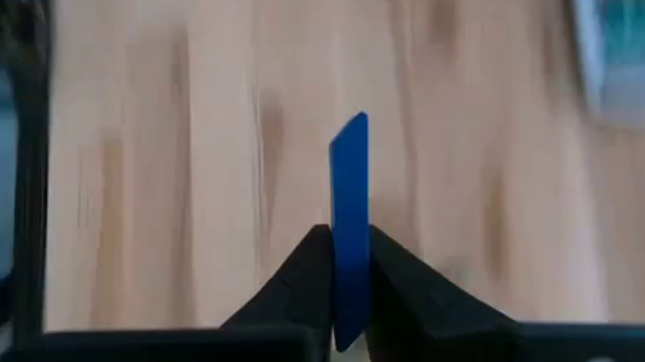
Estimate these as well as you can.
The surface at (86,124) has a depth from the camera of 25 centimetres.
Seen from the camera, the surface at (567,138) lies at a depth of 23 centimetres.
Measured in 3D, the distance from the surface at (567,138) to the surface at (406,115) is 9 centimetres.
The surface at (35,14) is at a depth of 25 centimetres.
